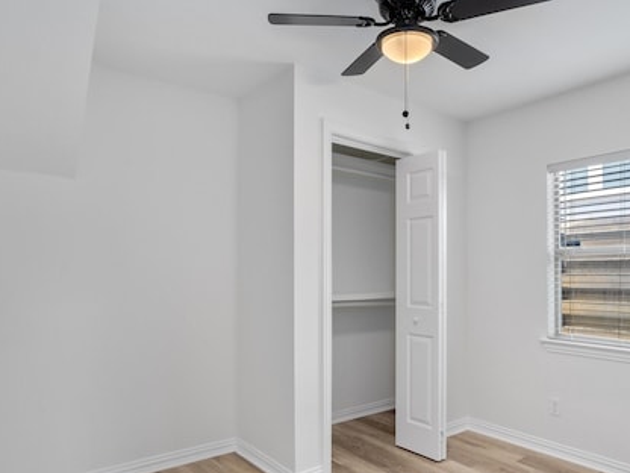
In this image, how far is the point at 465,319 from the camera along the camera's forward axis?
3906mm

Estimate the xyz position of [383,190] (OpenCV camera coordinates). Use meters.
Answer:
(0.68, -0.44, 4.57)

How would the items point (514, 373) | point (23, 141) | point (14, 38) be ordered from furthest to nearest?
point (514, 373) > point (23, 141) > point (14, 38)

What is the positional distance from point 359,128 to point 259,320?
1500mm

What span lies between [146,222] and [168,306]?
59cm

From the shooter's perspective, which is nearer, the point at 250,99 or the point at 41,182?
the point at 41,182

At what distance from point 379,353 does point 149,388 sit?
213 centimetres

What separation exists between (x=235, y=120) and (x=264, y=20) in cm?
118

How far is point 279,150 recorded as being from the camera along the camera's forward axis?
3.17 meters

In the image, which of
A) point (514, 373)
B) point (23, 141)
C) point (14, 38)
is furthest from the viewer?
point (514, 373)

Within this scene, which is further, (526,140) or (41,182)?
(526,140)

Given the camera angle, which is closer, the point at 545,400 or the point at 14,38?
the point at 14,38

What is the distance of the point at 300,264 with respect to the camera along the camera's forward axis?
299cm

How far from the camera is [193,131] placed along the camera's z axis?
352cm

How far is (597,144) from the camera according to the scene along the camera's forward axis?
3103mm

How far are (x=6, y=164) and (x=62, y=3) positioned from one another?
3.46 feet

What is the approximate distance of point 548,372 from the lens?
10.8 ft

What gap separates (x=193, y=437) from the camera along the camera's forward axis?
3369 mm

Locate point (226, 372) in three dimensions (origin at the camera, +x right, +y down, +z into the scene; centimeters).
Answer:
(-64, 100, 354)

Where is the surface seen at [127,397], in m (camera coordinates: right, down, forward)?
(-1.19, 1.05, 3.16)

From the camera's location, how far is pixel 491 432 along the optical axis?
3632 millimetres

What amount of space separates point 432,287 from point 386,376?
1579 millimetres

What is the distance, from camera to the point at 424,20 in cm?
204
